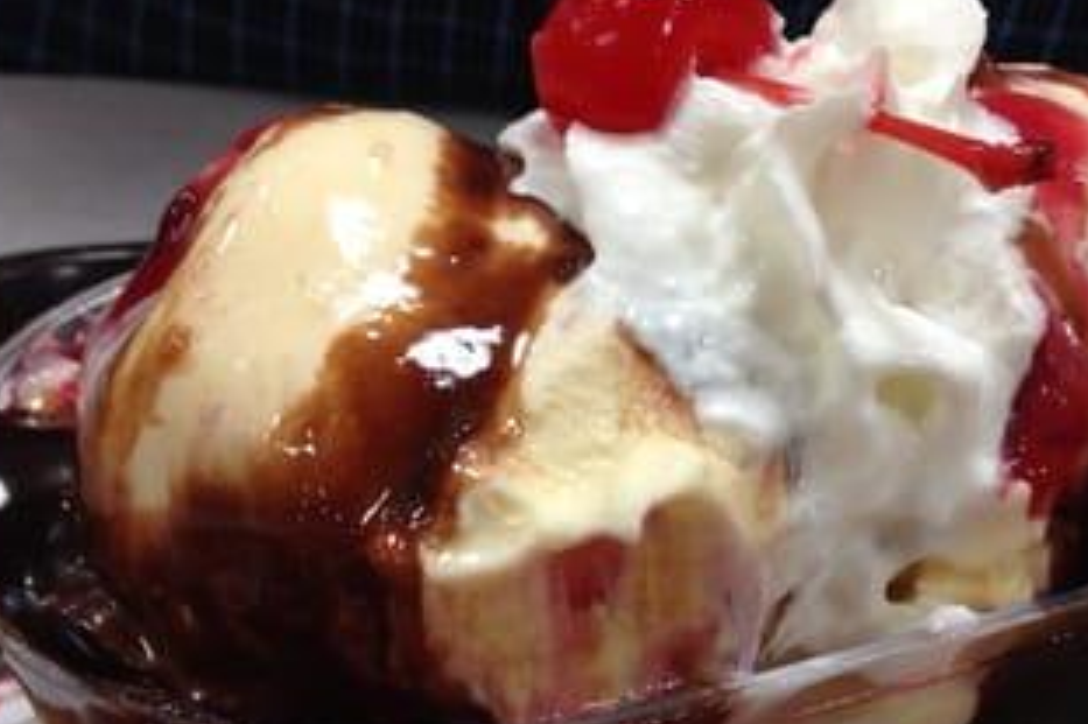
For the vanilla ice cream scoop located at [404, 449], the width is 7.2 cm.
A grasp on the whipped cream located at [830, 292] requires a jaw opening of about 4.9 cm.
